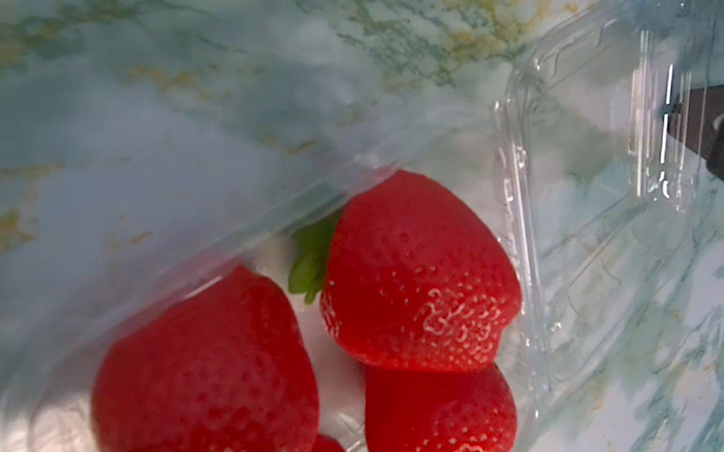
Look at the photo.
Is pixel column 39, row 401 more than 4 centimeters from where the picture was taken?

yep

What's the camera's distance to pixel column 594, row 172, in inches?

It's roughly 7.6 inches from the lens.

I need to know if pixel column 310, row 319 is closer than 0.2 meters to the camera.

yep

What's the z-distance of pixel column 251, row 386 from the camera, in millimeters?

Pixel column 251, row 386 sits about 99 millimeters away.

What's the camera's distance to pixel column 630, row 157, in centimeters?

20.4 centimeters from the camera.

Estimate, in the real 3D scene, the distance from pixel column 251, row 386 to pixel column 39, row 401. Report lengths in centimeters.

It's about 4.1 centimeters.

